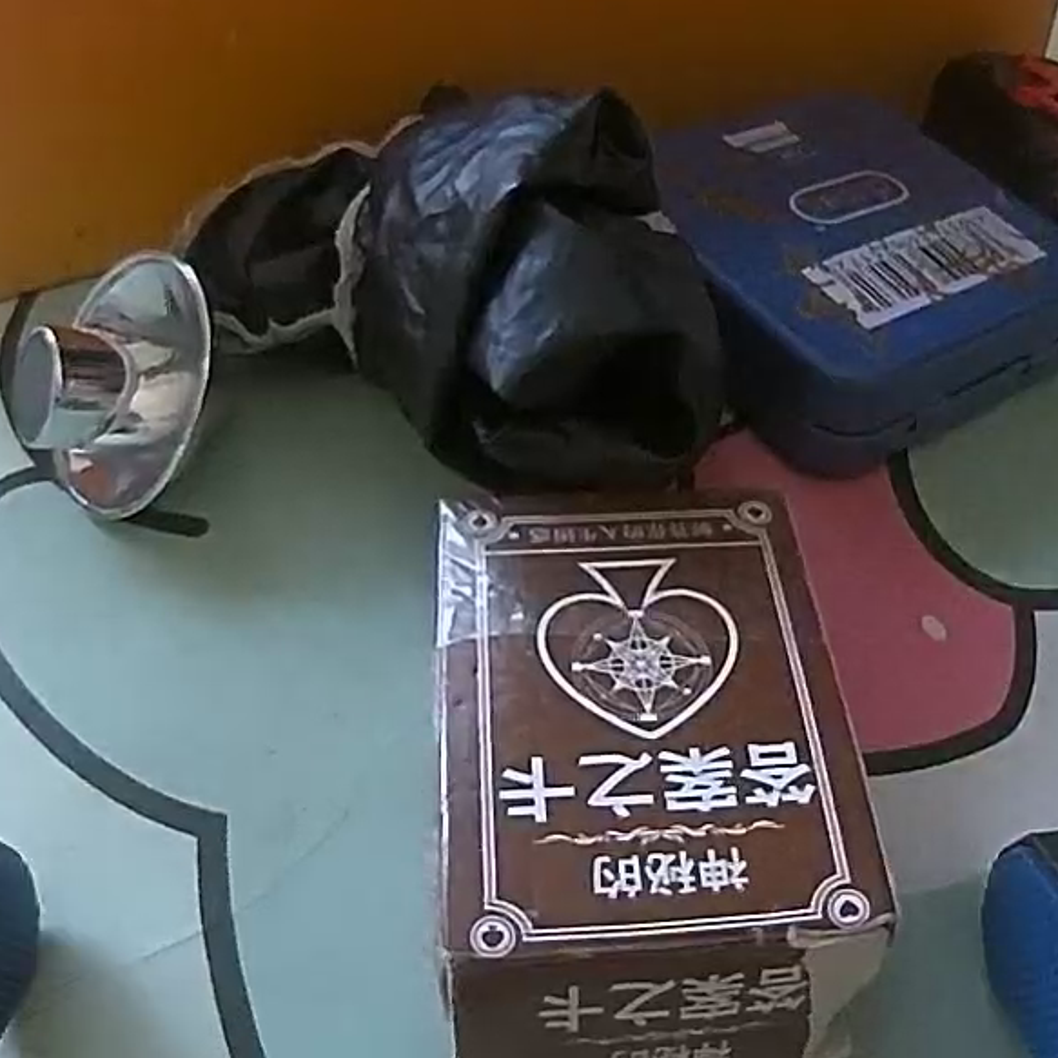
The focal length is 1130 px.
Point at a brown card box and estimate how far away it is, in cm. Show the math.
Pixel: (639, 739)
Edge pixels: (440, 804), (872, 800)
Apparent span = √((872 − 440)² + (804 − 800)²) = 432 px
Real span ≈ 3.7 cm
Distance = focal length × real span / apparent span = 1130 × 3.7 / 432 = 9.7 cm
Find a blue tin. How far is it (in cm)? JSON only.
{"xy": [875, 251], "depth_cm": 15.4}
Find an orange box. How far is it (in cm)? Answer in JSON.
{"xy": [440, 17], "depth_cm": 16.6}
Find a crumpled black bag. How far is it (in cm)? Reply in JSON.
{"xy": [552, 285], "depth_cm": 12.3}
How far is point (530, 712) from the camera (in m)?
0.101
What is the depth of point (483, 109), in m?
0.138
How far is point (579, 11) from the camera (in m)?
0.172
